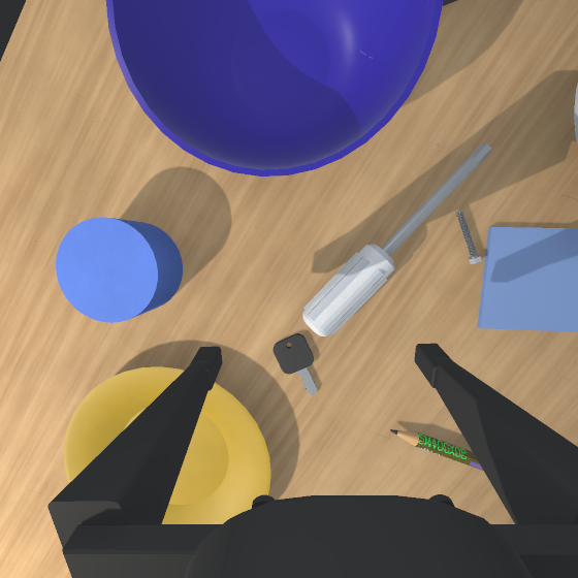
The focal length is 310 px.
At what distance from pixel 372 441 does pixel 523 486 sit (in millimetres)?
138

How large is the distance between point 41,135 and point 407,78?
0.710 ft

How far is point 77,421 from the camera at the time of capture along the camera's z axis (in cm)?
20.4

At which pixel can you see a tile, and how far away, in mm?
[530,280], 186 mm

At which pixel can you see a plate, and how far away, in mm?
[212, 457], 216 mm

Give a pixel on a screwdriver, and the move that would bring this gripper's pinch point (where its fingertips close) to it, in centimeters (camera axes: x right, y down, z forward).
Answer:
[375, 262], offset (3.4, -4.7, 1.8)

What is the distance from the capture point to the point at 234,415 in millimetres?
199

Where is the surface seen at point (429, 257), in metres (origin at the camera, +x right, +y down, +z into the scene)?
(0.087, -0.019, 0.191)

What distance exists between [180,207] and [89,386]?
0.465 ft

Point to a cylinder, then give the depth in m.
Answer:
(118, 268), 0.169 m

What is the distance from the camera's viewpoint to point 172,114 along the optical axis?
0.510 feet

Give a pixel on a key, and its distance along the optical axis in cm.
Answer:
[296,359], 20.2 cm

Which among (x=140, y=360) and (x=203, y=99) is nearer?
(x=203, y=99)

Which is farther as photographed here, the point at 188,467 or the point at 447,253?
the point at 188,467

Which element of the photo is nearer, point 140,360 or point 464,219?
point 464,219

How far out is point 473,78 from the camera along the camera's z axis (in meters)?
0.176

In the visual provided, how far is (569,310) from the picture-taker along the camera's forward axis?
18.7 centimetres

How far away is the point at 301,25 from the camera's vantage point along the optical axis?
0.570 ft

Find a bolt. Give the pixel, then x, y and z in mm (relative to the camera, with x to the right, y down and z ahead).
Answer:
[469, 239], at (107, -29, 184)

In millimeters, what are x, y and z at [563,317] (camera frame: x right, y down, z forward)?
(166, 17, 188)

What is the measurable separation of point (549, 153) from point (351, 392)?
18.6 centimetres

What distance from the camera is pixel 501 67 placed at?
0.174 meters

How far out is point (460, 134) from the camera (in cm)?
18.0
